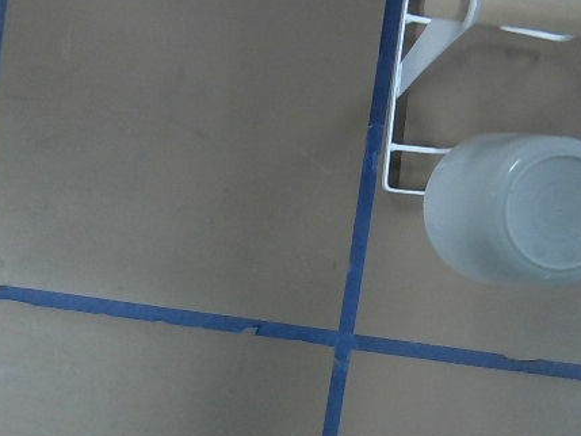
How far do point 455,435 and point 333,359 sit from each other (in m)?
0.093

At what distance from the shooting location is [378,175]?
39.0cm

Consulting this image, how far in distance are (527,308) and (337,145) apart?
15.8 centimetres

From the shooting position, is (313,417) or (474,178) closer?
(474,178)

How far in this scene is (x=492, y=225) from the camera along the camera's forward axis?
0.236 m

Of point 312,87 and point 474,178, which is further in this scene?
point 312,87

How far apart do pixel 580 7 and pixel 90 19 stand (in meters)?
0.288

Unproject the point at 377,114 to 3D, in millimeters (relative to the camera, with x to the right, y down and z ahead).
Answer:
(54, -64, 389)

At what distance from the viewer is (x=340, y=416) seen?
0.395m

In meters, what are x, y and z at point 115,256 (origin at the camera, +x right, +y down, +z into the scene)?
(-0.107, 0.024, 0.397)

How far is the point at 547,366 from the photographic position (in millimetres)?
389

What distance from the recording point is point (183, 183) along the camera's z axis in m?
0.394

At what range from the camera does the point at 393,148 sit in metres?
0.382

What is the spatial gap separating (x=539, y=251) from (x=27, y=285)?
30.6 centimetres

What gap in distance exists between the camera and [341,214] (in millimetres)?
392

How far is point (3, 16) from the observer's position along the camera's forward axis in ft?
1.298

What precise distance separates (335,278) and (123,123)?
6.31 inches

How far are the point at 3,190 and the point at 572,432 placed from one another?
1.273 feet

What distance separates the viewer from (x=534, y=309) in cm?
39.0

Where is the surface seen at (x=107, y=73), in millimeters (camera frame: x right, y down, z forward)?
(-110, -87, 394)
